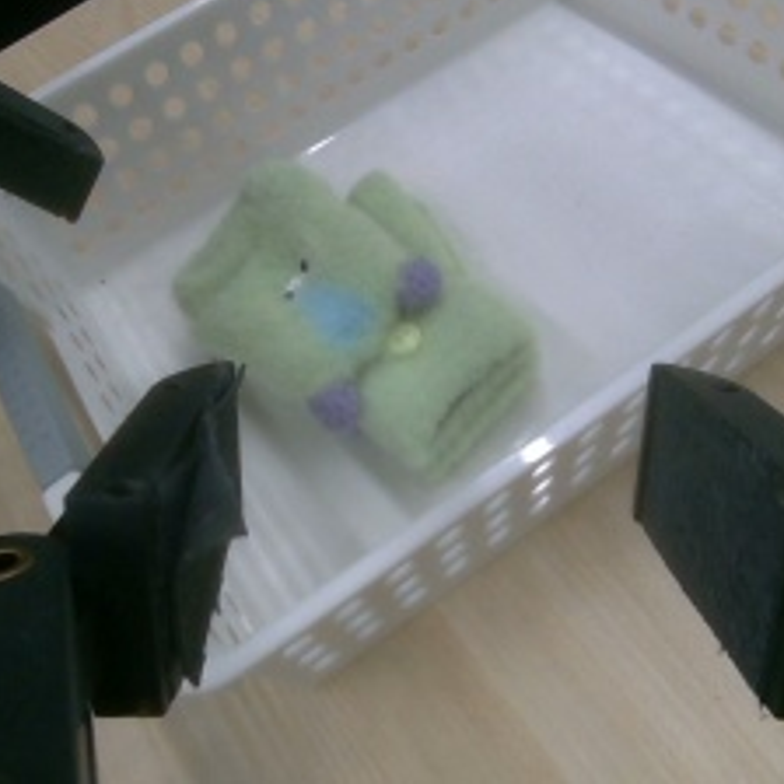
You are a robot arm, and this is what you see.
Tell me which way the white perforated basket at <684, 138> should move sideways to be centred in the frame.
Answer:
left
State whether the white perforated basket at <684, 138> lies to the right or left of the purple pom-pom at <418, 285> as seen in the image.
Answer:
right
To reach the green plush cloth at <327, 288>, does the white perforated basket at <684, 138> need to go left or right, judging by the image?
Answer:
left
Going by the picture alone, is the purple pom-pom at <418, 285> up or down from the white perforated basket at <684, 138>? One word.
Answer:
down
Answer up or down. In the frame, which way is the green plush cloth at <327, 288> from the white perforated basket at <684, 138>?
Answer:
down
